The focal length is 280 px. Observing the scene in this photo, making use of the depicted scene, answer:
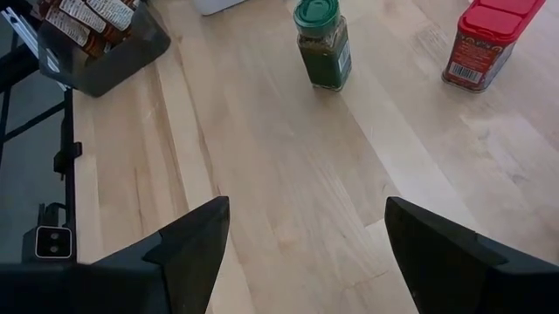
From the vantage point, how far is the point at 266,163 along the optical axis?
34.8 centimetres

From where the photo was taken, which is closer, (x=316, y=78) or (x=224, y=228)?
(x=224, y=228)

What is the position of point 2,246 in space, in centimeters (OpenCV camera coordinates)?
(-162.9, 52.1, 164.3)

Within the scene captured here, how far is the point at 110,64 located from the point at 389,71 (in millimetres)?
427

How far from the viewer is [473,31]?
0.241 m

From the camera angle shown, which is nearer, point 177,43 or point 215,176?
point 215,176

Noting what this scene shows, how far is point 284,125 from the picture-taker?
14.16 inches

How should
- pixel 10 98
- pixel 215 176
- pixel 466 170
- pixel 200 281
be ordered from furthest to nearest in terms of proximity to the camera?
1. pixel 10 98
2. pixel 215 176
3. pixel 466 170
4. pixel 200 281

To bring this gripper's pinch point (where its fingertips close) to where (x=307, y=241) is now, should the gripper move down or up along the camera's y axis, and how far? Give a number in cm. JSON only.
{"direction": "down", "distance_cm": 7.1}

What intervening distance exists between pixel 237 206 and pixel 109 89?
343 mm

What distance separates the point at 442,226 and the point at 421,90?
0.934 feet

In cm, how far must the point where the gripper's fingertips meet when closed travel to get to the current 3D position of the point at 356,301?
20.6

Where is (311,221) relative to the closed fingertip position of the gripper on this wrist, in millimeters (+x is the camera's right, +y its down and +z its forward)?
(24, 51, 197)

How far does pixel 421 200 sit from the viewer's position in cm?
28.0

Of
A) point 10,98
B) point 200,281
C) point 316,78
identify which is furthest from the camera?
point 10,98

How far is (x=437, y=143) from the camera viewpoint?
0.965 ft

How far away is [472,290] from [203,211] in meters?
0.074

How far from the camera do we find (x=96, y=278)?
4.0cm

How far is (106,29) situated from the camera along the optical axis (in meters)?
0.469

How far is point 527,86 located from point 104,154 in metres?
0.559

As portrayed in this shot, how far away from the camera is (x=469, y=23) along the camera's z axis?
0.243 metres

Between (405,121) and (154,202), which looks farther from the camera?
(154,202)

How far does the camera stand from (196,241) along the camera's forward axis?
7.4 cm

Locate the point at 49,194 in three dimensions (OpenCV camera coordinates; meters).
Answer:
(-1.385, 0.219, 1.677)

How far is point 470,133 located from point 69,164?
572 mm

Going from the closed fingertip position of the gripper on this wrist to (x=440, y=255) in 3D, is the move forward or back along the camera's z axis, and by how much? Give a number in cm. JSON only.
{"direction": "back", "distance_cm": 3.5}

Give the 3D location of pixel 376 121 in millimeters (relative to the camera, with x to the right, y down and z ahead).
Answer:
(110, -41, 323)
